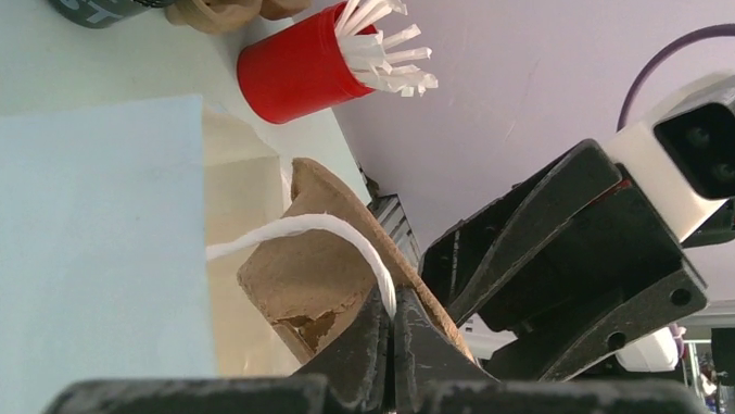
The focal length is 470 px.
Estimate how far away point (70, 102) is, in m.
0.40
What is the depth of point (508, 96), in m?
0.69
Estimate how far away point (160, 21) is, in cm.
49.0
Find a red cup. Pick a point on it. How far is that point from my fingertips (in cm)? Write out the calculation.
Where the fingertips would meet: at (392, 292), depth ≈ 14.9 cm
Red cup: at (298, 79), depth ≈ 54.5 cm
Forward = object depth - fingertip depth = 54.5 - 14.9 = 39.6 cm
Right of the fingertips ≈ -11.5 cm
Down from the fingertips ≈ -20.1 cm
Total distance = √(forward² + right² + down²) = √(39.6² + (-11.5)² + (-20.1)²) = 45.9 cm
